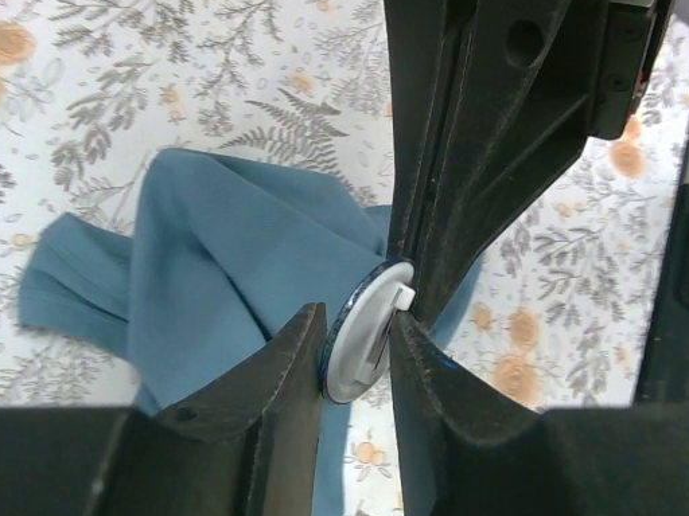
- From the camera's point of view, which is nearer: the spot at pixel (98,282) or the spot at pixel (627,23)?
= spot at pixel (627,23)
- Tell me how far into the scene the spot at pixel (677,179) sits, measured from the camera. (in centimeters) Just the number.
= 51.5
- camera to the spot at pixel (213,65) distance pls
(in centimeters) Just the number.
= 37.7
